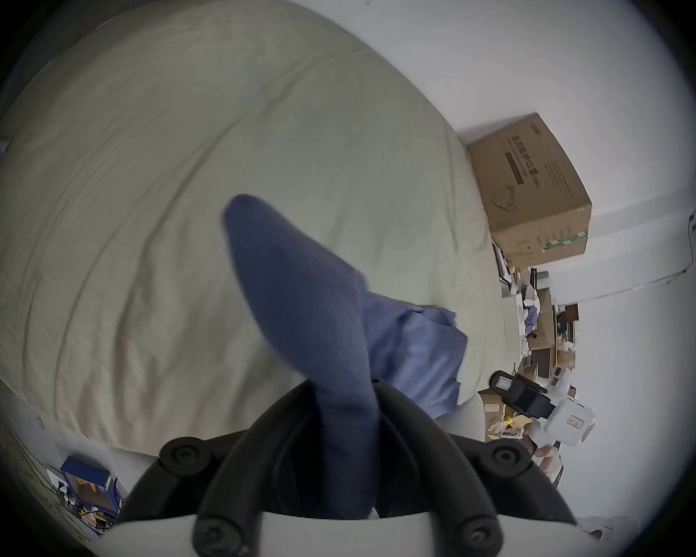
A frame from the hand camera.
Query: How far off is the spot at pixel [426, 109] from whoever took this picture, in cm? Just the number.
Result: 66.2
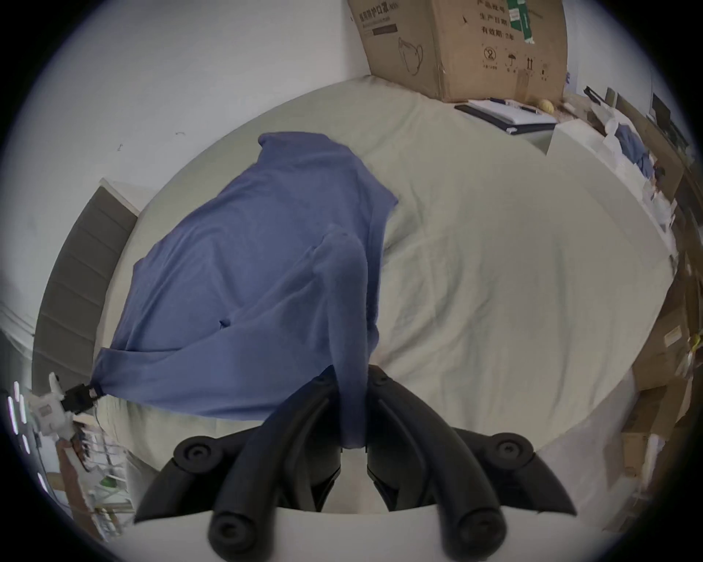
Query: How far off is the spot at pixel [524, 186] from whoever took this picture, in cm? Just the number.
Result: 19.2
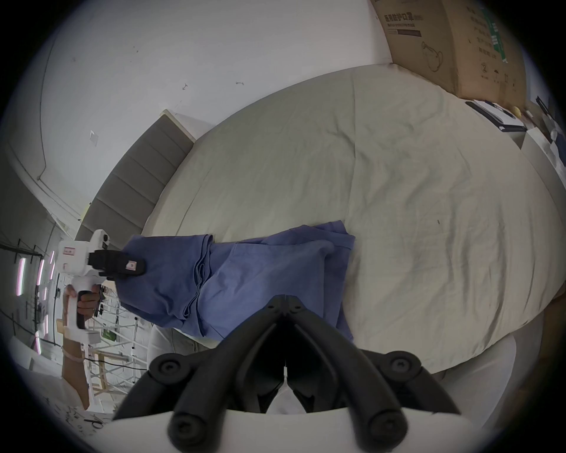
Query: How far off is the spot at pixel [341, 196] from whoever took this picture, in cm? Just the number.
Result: 24.8
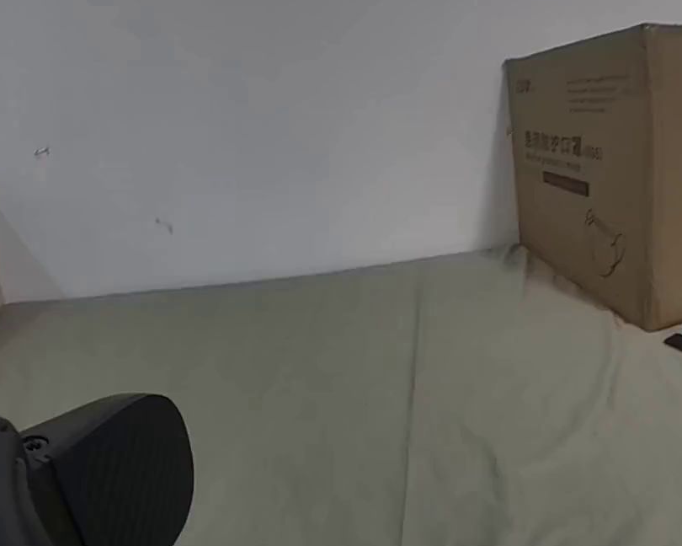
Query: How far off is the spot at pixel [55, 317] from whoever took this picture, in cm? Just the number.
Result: 107.9
